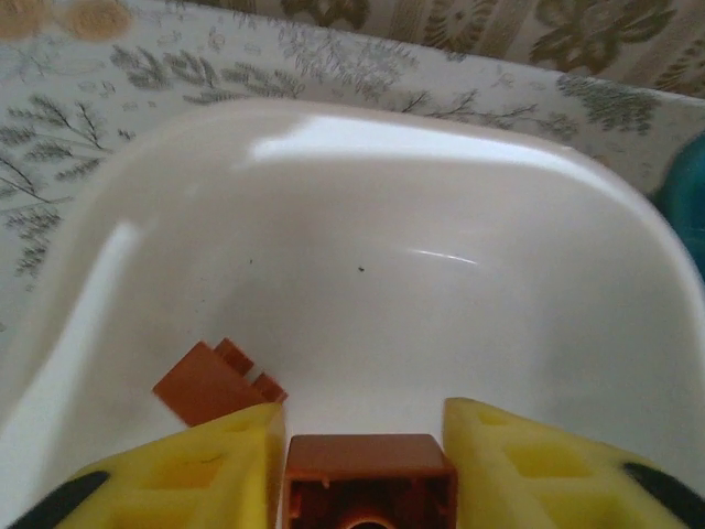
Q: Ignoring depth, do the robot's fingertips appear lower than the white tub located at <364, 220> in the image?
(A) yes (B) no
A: A
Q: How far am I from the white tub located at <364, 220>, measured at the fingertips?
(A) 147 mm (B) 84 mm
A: B
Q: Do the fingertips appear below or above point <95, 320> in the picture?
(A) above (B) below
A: B
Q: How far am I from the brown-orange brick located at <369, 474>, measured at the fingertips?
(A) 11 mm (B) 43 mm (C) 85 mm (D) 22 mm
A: D
